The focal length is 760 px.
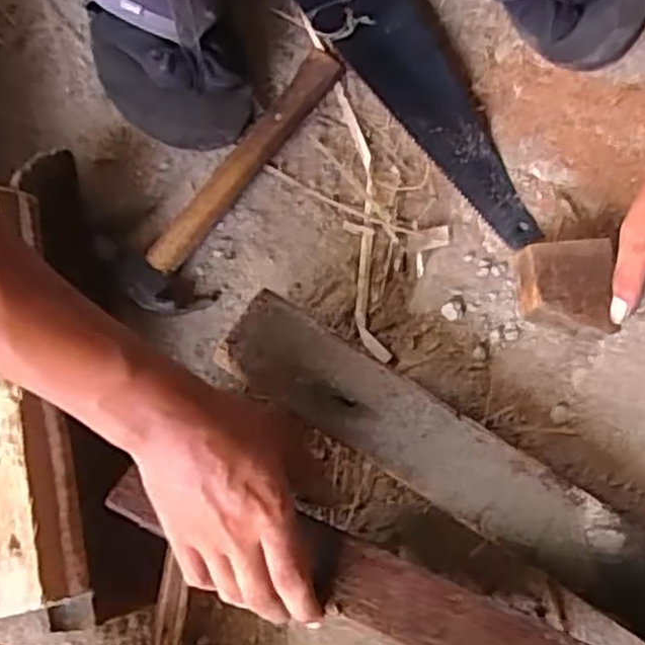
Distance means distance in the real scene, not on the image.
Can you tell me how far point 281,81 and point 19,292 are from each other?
0.326 meters

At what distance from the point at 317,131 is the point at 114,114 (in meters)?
0.164

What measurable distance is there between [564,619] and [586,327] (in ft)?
0.656

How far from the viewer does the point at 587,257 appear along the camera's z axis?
50.8cm

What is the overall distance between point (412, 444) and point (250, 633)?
182 millimetres

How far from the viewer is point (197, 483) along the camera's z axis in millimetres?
448

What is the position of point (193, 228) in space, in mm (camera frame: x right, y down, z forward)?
(-95, -71, 587)

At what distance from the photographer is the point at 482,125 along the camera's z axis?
1.921ft

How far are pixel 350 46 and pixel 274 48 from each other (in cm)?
6.7

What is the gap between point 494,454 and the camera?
19.27 inches

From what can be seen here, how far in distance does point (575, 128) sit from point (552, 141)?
0.071 ft

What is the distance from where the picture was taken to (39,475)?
0.490 meters

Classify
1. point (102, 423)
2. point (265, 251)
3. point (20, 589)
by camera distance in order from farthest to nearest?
point (265, 251) > point (20, 589) > point (102, 423)

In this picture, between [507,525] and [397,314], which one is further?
[397,314]

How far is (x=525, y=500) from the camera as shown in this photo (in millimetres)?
484

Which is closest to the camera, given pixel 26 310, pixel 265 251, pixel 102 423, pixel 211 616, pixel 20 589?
pixel 26 310

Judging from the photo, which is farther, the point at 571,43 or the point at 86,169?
the point at 86,169

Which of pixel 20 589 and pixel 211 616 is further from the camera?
pixel 211 616

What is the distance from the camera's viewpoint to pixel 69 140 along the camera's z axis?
636mm

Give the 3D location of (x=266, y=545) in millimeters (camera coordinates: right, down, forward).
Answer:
(-31, 128, 441)

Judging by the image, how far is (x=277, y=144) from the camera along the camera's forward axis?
61.2 centimetres

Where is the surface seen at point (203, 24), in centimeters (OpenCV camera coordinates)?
(-8.8, -22.3, 58.4)

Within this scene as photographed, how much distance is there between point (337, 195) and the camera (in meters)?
0.607
